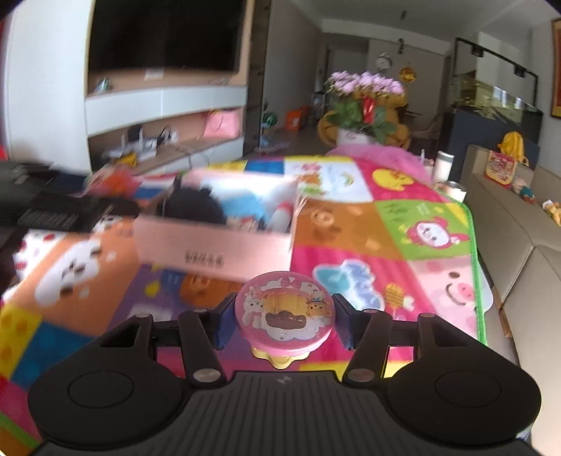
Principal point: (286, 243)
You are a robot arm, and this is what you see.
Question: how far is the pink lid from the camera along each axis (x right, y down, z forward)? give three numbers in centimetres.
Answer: 0.0, 3.5, 11.7

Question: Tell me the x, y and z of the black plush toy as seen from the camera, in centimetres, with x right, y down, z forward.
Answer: -13.0, -4.5, 33.5

